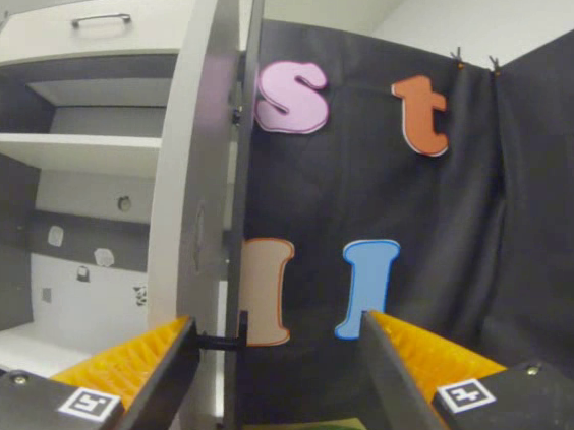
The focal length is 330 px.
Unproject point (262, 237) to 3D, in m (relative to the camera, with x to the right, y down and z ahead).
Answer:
(-0.062, 0.064, 0.809)

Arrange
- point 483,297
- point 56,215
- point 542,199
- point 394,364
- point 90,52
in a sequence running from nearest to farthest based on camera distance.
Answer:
point 394,364 < point 90,52 < point 56,215 < point 542,199 < point 483,297

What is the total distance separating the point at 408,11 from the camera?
1566 millimetres

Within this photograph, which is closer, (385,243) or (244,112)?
(244,112)

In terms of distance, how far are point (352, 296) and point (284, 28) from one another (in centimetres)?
90.9

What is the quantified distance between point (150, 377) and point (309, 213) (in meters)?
0.736

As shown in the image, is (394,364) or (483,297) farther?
(483,297)

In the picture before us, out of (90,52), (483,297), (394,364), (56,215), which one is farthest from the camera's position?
(483,297)

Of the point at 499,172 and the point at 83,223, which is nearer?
the point at 83,223

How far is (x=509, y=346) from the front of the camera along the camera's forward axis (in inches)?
29.41

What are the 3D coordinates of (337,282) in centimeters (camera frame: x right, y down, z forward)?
(13.2, 20.1, 83.1)

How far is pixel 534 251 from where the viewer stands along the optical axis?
2.458 feet

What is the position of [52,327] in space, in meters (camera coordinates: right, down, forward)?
(-0.594, 0.353, 0.639)

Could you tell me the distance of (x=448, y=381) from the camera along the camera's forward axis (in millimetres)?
88

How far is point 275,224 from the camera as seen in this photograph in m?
0.813

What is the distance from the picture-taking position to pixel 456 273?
854mm

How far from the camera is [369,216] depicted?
0.842 m

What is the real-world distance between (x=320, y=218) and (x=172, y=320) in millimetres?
697

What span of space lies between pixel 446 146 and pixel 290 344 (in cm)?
77.6

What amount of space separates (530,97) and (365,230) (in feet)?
2.468

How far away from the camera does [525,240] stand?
78.9 cm

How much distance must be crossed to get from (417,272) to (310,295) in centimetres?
31.5

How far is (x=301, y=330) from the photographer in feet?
2.687
